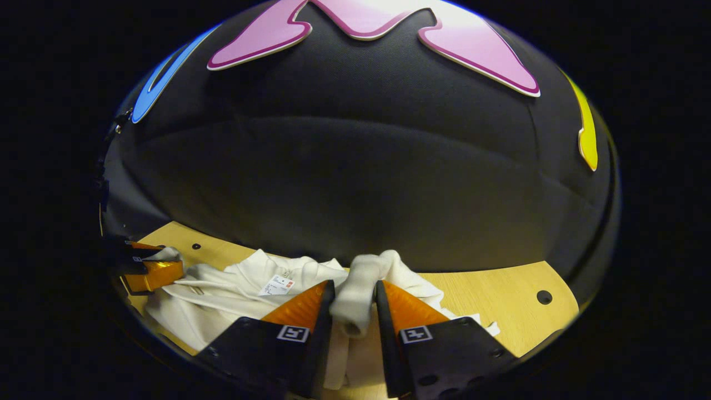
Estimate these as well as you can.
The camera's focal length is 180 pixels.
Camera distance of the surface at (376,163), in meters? 0.16 m
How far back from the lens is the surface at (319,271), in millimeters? 250 mm
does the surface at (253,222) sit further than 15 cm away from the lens Yes
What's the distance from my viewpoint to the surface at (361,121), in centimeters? 13 cm
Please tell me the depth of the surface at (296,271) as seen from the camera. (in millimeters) 251 mm
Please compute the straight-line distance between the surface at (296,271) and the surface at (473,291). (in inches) 12 in
